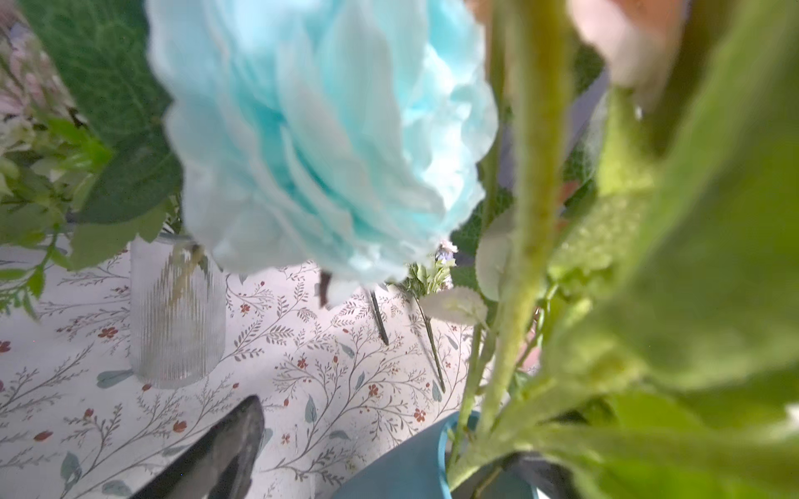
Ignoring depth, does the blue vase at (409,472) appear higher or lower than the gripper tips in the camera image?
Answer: Lower
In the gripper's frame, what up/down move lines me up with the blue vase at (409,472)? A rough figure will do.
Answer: Down: 12cm
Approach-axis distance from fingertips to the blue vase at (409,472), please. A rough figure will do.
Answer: 4cm
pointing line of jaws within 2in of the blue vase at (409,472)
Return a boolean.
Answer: False
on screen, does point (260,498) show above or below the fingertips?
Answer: Below
